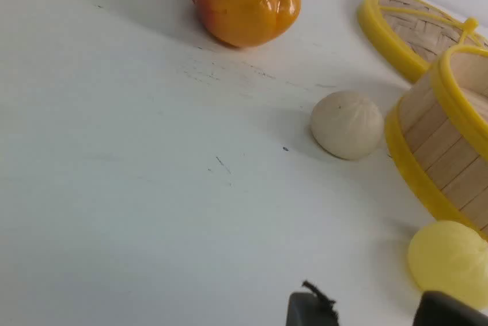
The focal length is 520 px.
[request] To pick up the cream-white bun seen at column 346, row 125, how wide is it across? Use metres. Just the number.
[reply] 0.052
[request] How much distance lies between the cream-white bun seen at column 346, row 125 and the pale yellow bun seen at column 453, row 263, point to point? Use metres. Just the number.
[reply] 0.113
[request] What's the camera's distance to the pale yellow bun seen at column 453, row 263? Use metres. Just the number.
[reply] 0.291
